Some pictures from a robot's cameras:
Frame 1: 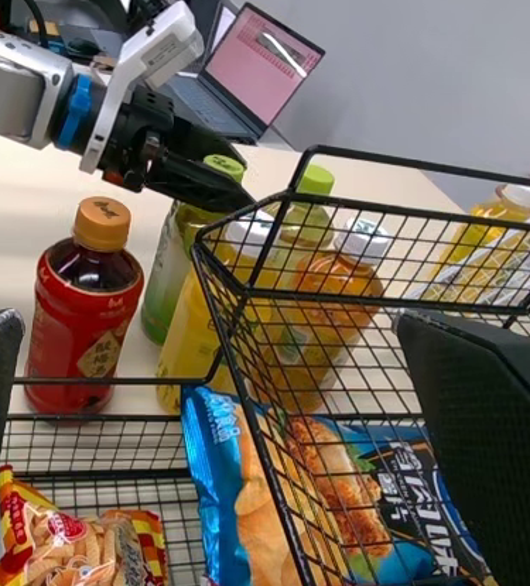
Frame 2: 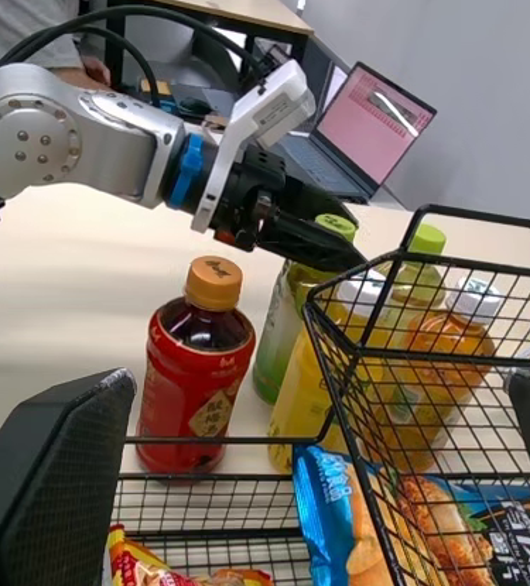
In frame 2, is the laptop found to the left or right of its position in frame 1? right
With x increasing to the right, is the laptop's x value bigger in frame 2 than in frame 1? yes
